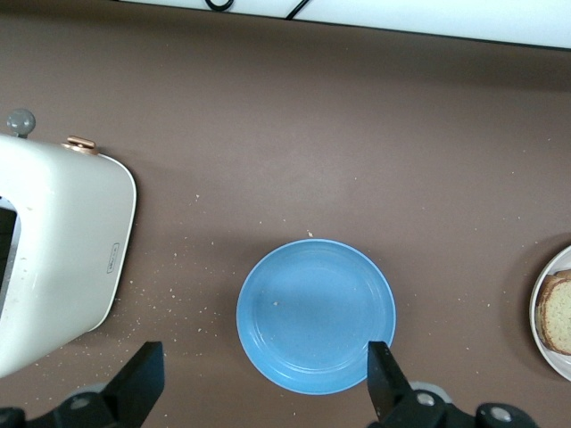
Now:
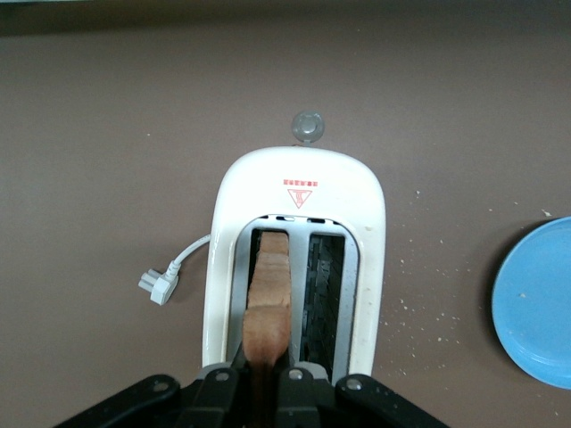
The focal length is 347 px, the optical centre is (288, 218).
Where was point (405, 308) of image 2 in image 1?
[173, 296]
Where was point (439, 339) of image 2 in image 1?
[199, 329]
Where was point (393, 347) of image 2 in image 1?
[158, 329]
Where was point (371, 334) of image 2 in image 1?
[24, 296]
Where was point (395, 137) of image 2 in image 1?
[185, 144]
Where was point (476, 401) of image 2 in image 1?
[226, 391]
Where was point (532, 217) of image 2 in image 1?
[297, 235]
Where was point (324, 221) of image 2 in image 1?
[1, 197]
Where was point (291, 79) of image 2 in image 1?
[102, 79]
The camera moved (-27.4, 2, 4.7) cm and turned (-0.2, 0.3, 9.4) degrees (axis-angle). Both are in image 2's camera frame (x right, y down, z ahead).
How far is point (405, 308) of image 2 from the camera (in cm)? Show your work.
Same point in image 1: (173, 296)
Lens distortion: small
Corrected for the turn = (173, 296) rotated by (0.2, -0.3, -9.4) degrees = (185, 313)
Parallax in x = 185 - 405 = -220 px
Pixels from centre = 185 - 288 = -103 px
Depth = (focal length * move right - pixels from centre * move ahead) / parallax = (347 * (-27.4) - (-103) * 4.7) / (-220) = (-9507.8 - (-484.1)) / (-220) = -9023.7 / (-220) = 41.0 cm
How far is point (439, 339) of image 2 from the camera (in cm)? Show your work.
Same point in image 1: (199, 329)
Lens distortion: small
Corrected for the turn = (199, 329) rotated by (0.2, -0.3, -9.4) degrees = (216, 341)
Parallax in x = 216 - 439 = -223 px
Pixels from centre = 216 - 288 = -72 px
Depth = (focal length * move right - pixels from centre * move ahead) / parallax = (347 * (-27.4) - (-72) * 4.7) / (-223) = (-9507.8 - (-338.4)) / (-223) = -9169.4 / (-223) = 41.1 cm
